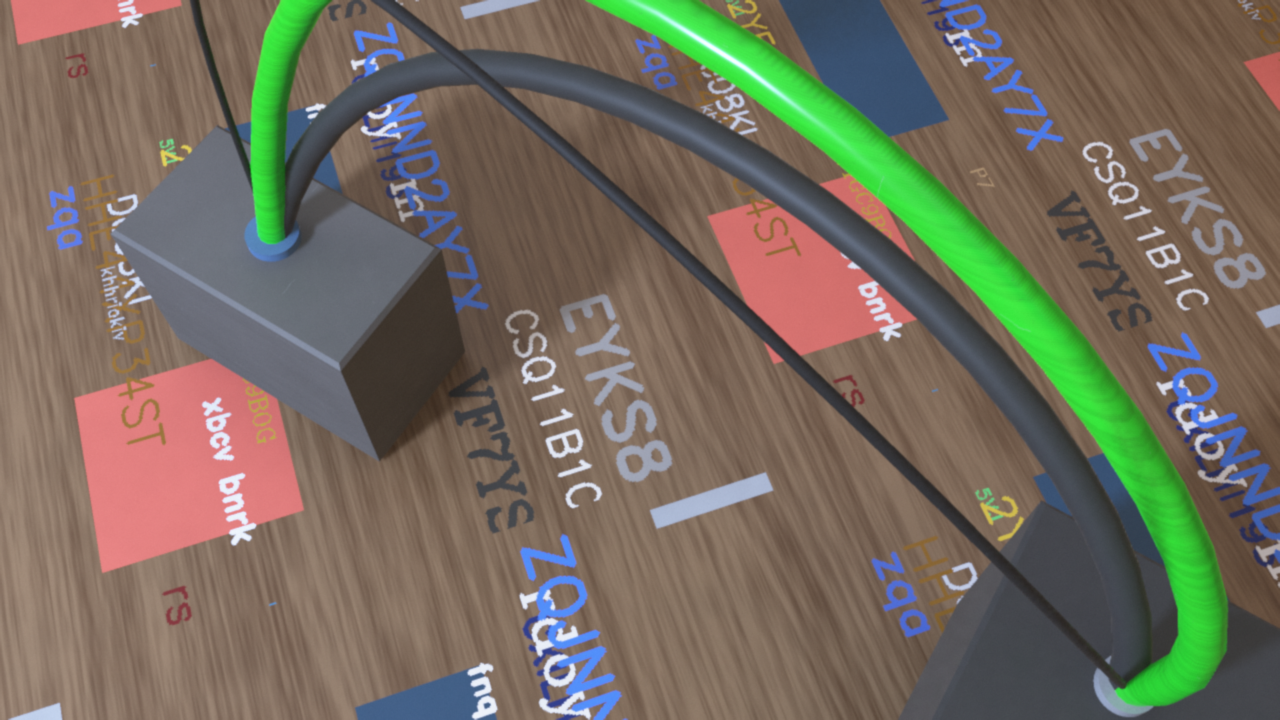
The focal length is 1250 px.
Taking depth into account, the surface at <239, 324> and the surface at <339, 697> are 16.9 cm apart.
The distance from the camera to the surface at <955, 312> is 37.0 cm.
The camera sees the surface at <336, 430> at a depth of 59.9 cm.
